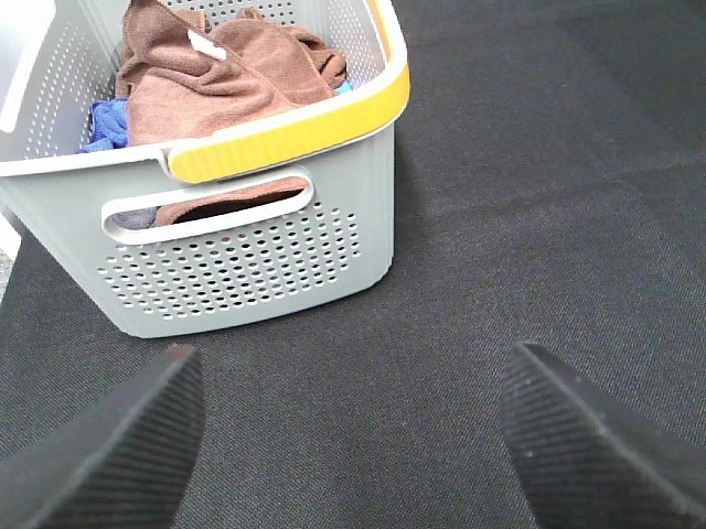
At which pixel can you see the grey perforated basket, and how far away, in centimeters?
[243,276], 37.4 centimeters

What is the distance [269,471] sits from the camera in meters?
0.35

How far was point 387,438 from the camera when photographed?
36.0cm

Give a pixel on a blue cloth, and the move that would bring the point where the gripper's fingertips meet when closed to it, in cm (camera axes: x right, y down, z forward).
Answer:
(107,118), offset (-21.5, -13.9, 36.3)

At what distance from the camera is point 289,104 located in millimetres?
488

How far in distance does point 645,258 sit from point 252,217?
1.019 ft

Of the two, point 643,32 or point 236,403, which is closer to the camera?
point 236,403

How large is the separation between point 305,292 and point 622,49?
475mm

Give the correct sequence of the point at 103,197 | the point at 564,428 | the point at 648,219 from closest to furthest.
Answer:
1. the point at 564,428
2. the point at 103,197
3. the point at 648,219

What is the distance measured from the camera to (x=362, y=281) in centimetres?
42.2

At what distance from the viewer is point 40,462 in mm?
74

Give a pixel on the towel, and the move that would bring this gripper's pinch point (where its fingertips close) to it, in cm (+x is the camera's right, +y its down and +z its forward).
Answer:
(210, 83), offset (-12.4, -17.1, 36.2)

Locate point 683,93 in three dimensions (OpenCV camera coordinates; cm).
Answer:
(33.8, -15.0, 55.9)

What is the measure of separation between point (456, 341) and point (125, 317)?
24.0cm

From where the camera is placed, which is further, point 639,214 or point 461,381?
point 639,214

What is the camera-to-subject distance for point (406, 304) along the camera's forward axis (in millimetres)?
425

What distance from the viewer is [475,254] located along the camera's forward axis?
45.1 centimetres

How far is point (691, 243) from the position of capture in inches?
17.22

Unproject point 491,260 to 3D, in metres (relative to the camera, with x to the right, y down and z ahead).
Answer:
(0.115, 0.016, 0.445)

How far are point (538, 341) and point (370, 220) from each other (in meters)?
0.15
